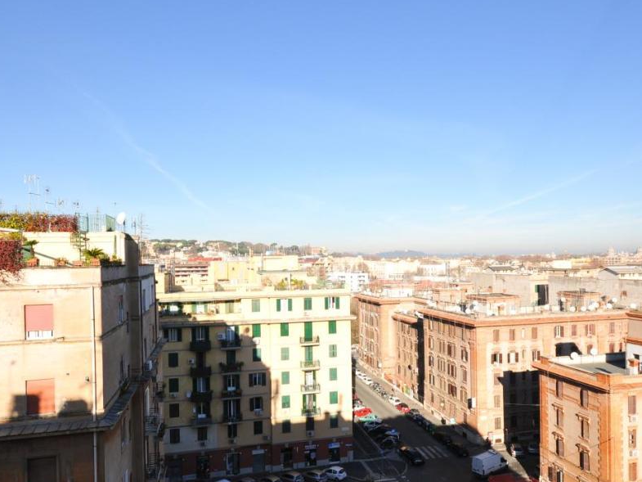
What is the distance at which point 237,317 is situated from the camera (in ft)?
115

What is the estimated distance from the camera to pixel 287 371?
1399 inches

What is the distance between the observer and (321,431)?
36.0m

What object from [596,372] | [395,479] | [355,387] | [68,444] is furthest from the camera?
[355,387]

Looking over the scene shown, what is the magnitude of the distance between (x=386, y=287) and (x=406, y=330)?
25009 mm

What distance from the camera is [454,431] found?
41.5m

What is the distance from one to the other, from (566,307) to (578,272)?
32.5 metres

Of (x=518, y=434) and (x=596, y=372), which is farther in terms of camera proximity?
(x=518, y=434)

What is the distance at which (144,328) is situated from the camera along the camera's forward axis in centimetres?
2003

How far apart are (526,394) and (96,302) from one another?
34567mm

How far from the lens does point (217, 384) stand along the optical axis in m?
34.4

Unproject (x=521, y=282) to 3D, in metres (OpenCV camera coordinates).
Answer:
(21.26, 4.48, 59.94)

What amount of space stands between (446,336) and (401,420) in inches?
326

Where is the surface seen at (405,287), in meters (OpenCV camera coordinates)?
(11.69, 6.54, 78.61)

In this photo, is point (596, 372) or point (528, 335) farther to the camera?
point (528, 335)

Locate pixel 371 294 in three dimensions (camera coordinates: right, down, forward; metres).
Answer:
(5.74, 6.07, 64.04)

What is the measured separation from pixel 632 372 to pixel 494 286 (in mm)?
37803

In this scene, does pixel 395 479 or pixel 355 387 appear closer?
pixel 395 479

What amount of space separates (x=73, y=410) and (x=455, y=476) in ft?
88.2

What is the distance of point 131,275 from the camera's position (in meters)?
18.4

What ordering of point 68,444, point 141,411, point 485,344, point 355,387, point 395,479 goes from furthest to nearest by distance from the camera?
point 355,387, point 485,344, point 395,479, point 141,411, point 68,444

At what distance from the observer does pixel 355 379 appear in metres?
60.3

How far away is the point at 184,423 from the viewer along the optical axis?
33713 mm
